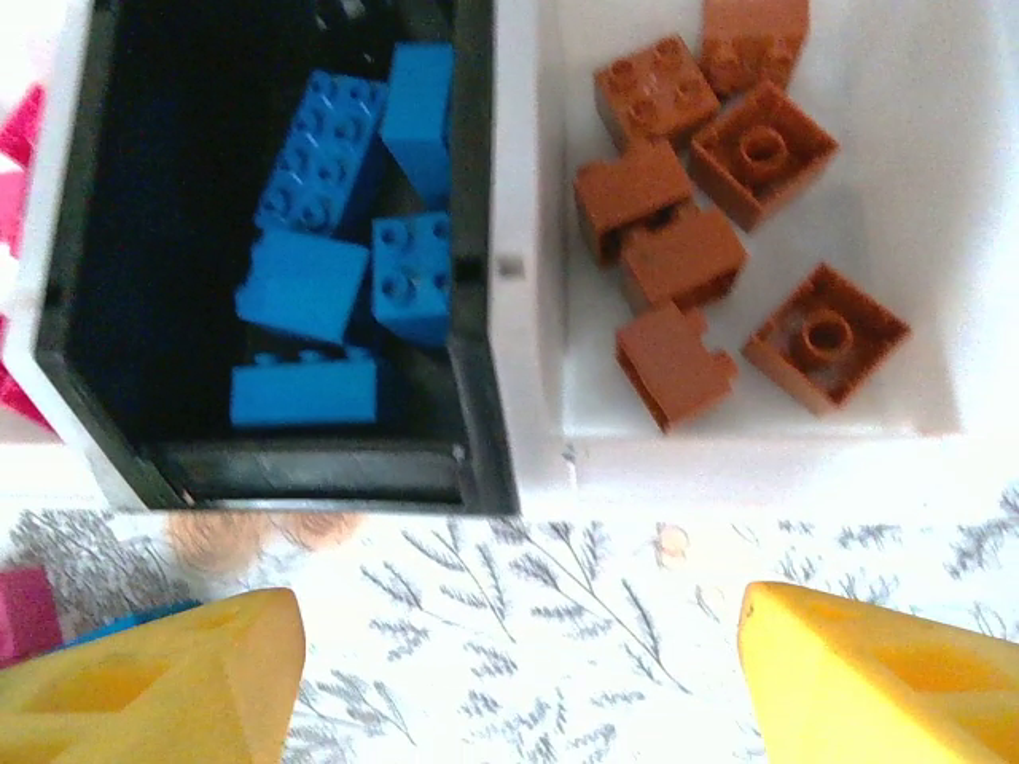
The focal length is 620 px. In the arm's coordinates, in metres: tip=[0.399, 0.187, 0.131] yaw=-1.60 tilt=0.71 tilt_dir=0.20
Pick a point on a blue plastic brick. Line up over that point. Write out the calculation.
Blue plastic brick: at (416, 126)
Going straight down, the gripper lands at: (585, 574)
Gap right in the image ≈ -0.040 m
Gap up in the image ≈ 0.131 m
Image right, in the arm's axes = (cos(yaw), sin(yaw)) = (cos(-1.60), sin(-1.60)) = (-0.029, -1.000)
Image up, in the arm's axes = (-sin(yaw), cos(yaw)) = (1.000, -0.029)
Move = gap right · image right + gap up · image up = -0.040 · (-0.029, -1.000) + 0.131 · (1.000, -0.029) = (0.132, 0.036) m
New position = tip + move = (0.399, 0.187) + (0.132, 0.036) = (0.531, 0.223) m
Length of the move = √(0.132² + 0.036²) = 0.137 m
Already lined up (within 0.02 m)? 0.137 ≥ 0.02, so no
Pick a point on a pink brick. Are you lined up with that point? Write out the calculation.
Pink brick: at (29, 627)
Going straight down, the gripper lands at: (585, 574)
Gap right in the image ≈ -0.197 m
Gap up in the image ≈ -0.018 m
Image right, in the arm's axes = (cos(yaw), sin(yaw)) = (cos(-1.60), sin(-1.60)) = (-0.029, -1.000)
Image up, in the arm's axes = (-sin(yaw), cos(yaw)) = (1.000, -0.029)
Move = gap right · image right + gap up · image up = -0.197 · (-0.029, -1.000) + (-0.018) · (1.000, -0.029) = (-0.012, 0.198) m
New position = tip + move = (0.399, 0.187) + (-0.012, 0.198) = (0.387, 0.385) m
Length of the move = √((-0.012)² + 0.198²) = 0.198 m
Lined up (within 0.02 m)? 0.198 ≥ 0.02, so no
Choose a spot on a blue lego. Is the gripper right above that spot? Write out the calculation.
Blue lego: at (411, 269)
Going straight down, the gripper lands at: (585, 574)
Gap right in the image ≈ -0.045 m
Gap up in the image ≈ 0.090 m
Image right, in the arm's axes = (cos(yaw), sin(yaw)) = (cos(-1.60), sin(-1.60)) = (-0.029, -1.000)
Image up, in the arm's axes = (-sin(yaw), cos(yaw)) = (1.000, -0.029)
Move = gap right · image right + gap up · image up = -0.045 · (-0.029, -1.000) + 0.090 · (1.000, -0.029) = (0.091, 0.042) m
New position = tip + move = (0.399, 0.187) + (0.091, 0.042) = (0.490, 0.229) m
Length of the move = √(0.091² + 0.042²) = 0.100 m
Lined up (within 0.02 m)? 0.100 ≥ 0.02, so no
